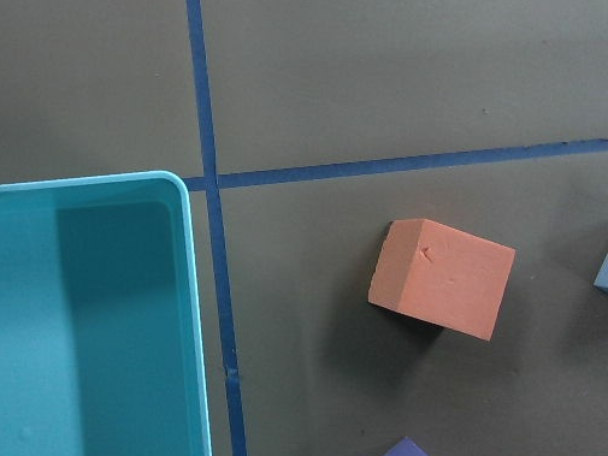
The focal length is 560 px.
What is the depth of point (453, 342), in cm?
40.7
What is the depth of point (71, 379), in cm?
38.1
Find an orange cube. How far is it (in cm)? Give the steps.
Location: (441, 274)
Edge pixels: (379, 255), (502, 294)
Apparent size = sqrt((502 - 379)^2 + (294 - 255)^2) = 129 px
Actual size ≈ 8.1 cm
Depth = focal length * actual size / apparent size = 560 * 8.1 / 129 = 35.2 cm
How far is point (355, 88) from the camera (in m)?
0.407
